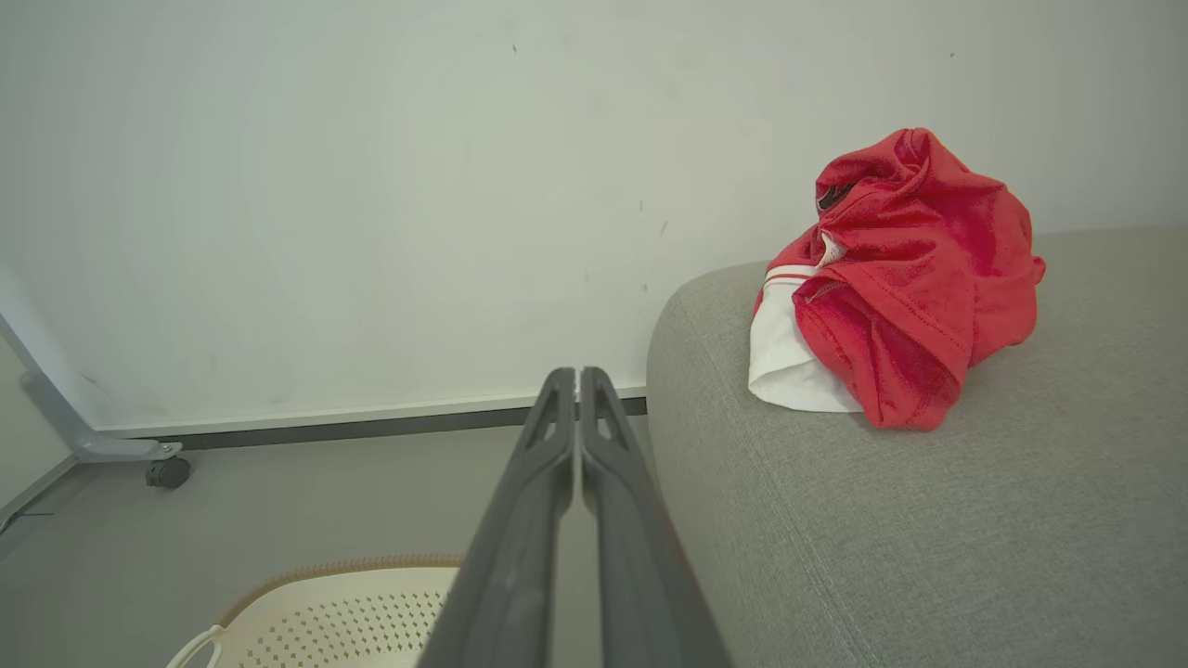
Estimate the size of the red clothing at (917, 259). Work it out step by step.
Physical size ≈ 15.6 cm
Edges: (819, 358), (997, 180)
Apparent size = √((997 − 819)² + (358 − 180)²) = 252 px
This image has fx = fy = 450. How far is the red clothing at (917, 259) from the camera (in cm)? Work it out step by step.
Depth = focal length × physical size ÷ apparent size = 450 × 15.6 ÷ 252 = 27.9 cm
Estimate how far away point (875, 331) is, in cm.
28.1
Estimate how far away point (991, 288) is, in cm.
25.8
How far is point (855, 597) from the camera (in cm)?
21.8
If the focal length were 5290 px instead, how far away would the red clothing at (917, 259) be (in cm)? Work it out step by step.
Depth = focal length × physical size ÷ apparent size = 5290 × 15.6 ÷ 252 = 327.5 cm
